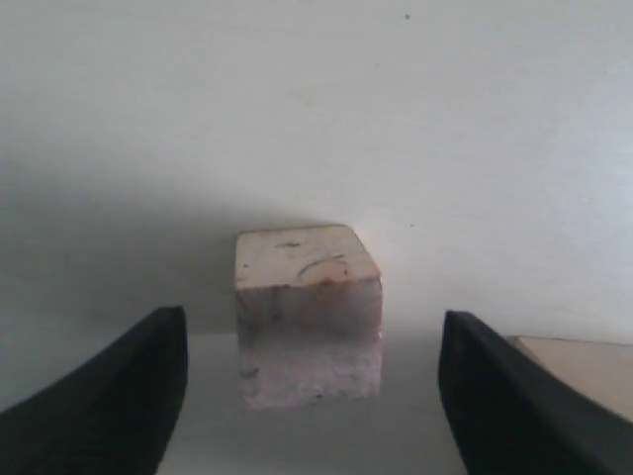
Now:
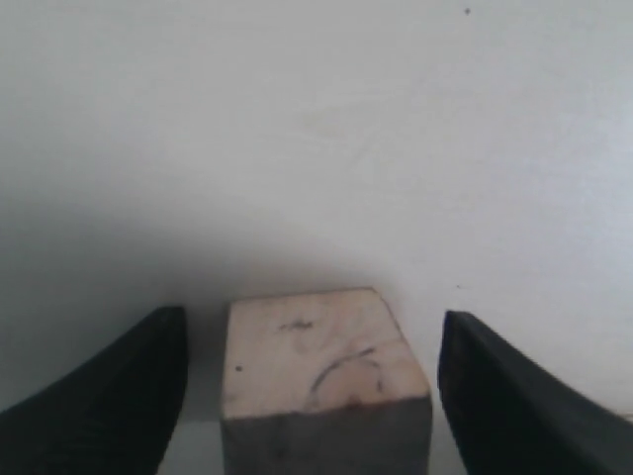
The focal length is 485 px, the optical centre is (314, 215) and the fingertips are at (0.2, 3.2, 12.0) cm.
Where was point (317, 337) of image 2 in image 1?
[303, 250]
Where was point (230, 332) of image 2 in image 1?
[238, 249]
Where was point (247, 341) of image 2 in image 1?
[251, 253]
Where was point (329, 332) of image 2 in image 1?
[312, 247]
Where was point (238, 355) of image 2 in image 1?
[245, 260]
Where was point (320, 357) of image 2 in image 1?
[305, 260]
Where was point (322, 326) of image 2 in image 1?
[307, 245]
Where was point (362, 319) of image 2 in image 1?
[336, 241]
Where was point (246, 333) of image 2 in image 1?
[250, 249]
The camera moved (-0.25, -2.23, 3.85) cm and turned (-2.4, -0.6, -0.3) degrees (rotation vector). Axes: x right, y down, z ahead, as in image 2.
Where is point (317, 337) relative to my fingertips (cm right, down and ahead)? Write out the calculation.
Same point in image 1: (303, 250)
Lens distortion: small
Corrected for the turn = (303, 250) rotated by (2.4, 0.6, 0.3) degrees = (308, 230)
Disparity in y = 230 − 337 = -107 px
Pixels from centre = 230 − 215 = 15 px
Depth = (focal length × move down − pixels from centre × move ahead) / disparity = (485 × (-2.23) − 15 × 3.85) / (-107) = (-1081.55 − 57.75) / (-107) = -1139.3 / (-107) = 10.6 cm
Right of the camera = (x − centre x) × depth / focal length = (317 − 314) × 10.6 / 485 = 0.1 cm
Down from the camera = (y − centre y) × depth / focal length = (337 − 215) × 10.6 / 485 = 2.7 cm
Offset = (right, down, depth) − fingertips = (0.1, 2.7, 10.6) − (0.2, 3.2, 12.0) = (-0.1, -0.5, -1.4) cm
Between the fingers? yes
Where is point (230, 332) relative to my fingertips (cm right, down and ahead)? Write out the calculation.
Same point in image 1: (238, 249)
Lens distortion: small
Corrected for the turn = (238, 249) rotated by (2.4, 0.6, 0.3) degrees = (243, 228)
Disparity in y = 228 − 332 = -104 px
Pixels from centre = 228 − 215 = 13 px
Depth = (focal length × move down − pixels from centre × move ahead) / disparity = (485 × (-2.23) − 13 × 3.85) / (-104) = (-1081.55 − 50.05) / (-104) = -1131.6 / (-104) = 10.9 cm
Right of the camera = (x − centre x) × depth / focal length = (230 − 314) × 10.9 / 485 = -1.9 cm
Down from the camera = (y − centre y) × depth / focal length = (332 − 215) × 10.9 / 485 = 2.6 cm
Offset = (right, down, depth) − fingertips = (-1.9, 2.6, 10.9) − (0.2, 3.2, 12.0) = (-2.1, -0.6, -1.1) cm
Between the fingers? maybe
